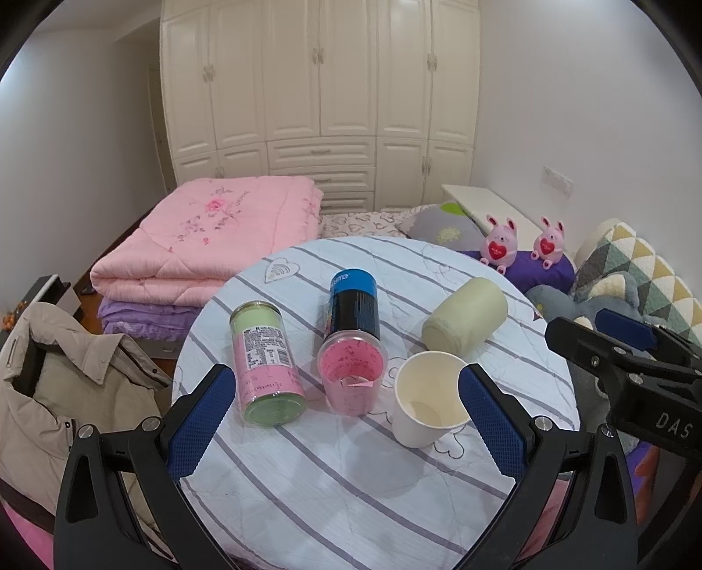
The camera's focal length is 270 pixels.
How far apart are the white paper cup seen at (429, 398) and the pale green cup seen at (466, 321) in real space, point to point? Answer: ~3.8 inches
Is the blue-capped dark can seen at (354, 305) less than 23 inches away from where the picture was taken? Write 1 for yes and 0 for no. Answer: 1
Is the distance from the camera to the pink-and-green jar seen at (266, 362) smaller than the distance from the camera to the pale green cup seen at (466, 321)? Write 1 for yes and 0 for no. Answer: 1
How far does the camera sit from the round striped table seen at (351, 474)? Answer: ~8.2 inches
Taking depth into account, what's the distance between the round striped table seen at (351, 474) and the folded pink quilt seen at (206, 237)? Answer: ~36.6 inches
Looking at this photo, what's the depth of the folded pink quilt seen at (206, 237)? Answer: ~35.1 inches
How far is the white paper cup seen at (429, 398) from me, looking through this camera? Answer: ~10.0 inches
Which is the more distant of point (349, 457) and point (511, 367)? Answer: point (511, 367)
